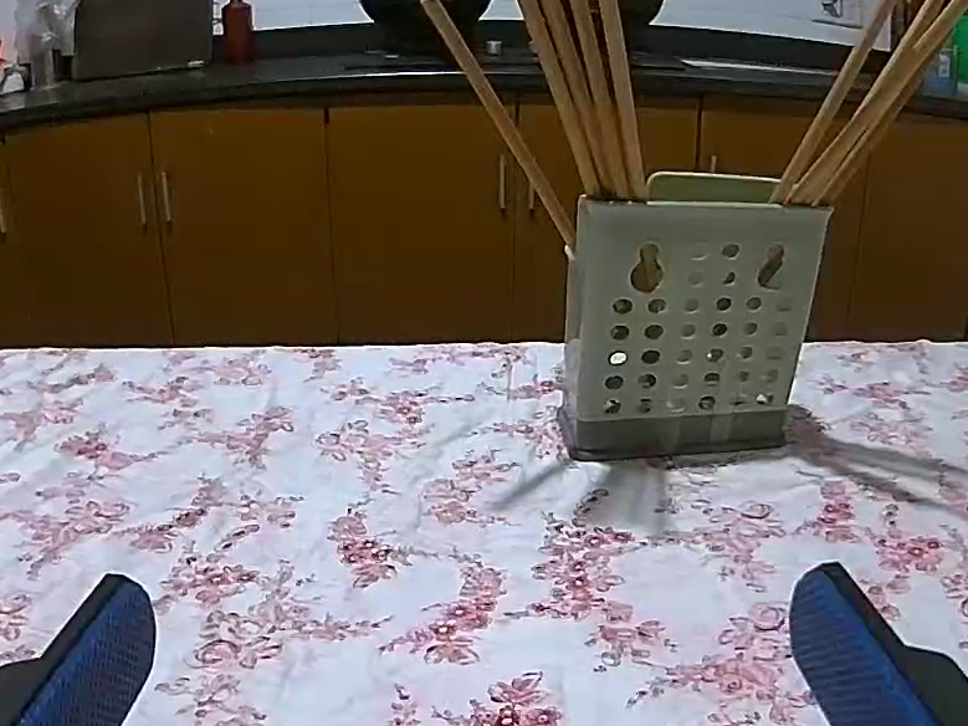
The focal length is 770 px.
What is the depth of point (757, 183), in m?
0.39
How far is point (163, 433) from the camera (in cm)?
42.4
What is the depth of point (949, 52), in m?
1.65
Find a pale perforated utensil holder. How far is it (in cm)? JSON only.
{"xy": [694, 286], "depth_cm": 36.8}
